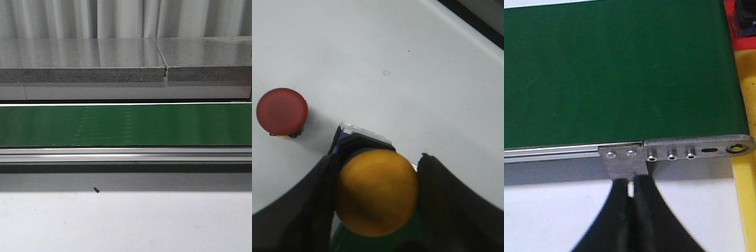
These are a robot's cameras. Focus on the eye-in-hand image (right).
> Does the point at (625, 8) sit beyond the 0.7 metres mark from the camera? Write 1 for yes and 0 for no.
0
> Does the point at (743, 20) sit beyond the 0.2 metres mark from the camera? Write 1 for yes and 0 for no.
1
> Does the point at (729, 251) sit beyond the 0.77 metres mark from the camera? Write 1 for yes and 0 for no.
0
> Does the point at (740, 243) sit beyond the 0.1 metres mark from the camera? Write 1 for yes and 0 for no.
1
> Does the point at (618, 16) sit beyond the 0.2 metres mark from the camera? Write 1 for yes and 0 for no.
1
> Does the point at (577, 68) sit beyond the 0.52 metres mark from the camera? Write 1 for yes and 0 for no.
0
